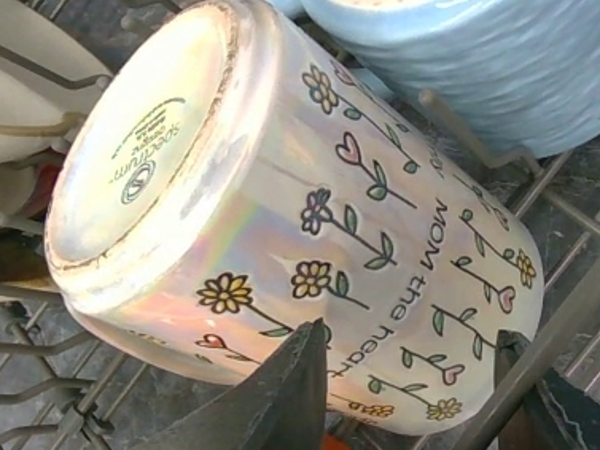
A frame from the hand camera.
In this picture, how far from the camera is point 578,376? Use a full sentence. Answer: The distance between the lens and point 578,376 is 249 millimetres.
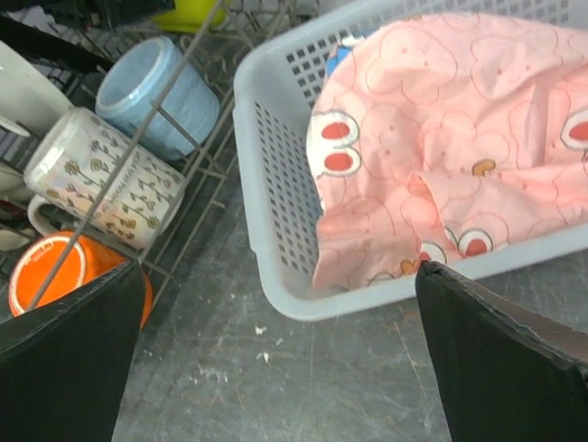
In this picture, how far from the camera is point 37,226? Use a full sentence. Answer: The distance between the lens and point 37,226 is 452 millimetres.
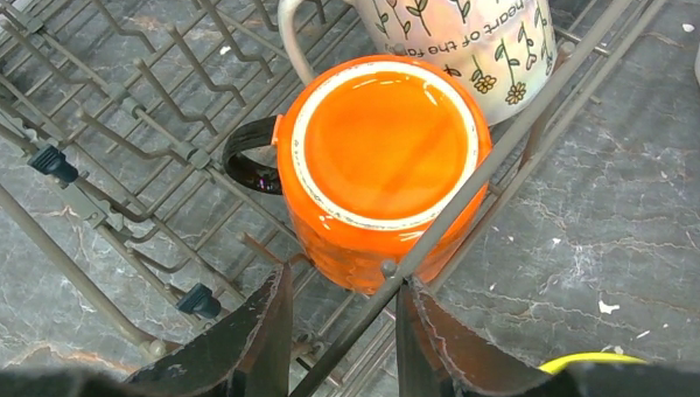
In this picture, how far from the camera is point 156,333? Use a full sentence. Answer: The distance between the lens and point 156,333 is 311 millimetres.
